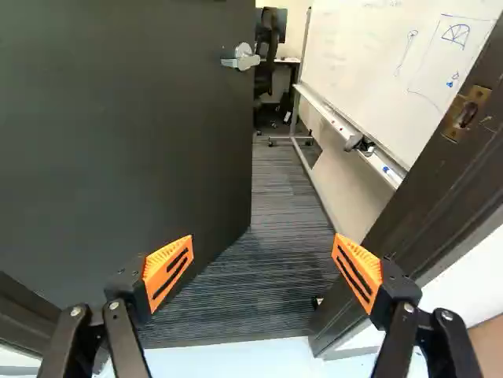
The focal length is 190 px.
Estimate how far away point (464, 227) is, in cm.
25.3
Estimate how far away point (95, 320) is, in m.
0.101
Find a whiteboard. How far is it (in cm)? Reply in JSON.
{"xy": [390, 62], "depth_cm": 75.3}
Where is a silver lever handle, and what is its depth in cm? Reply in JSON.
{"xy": [244, 61], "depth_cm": 62.7}
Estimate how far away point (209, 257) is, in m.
1.110
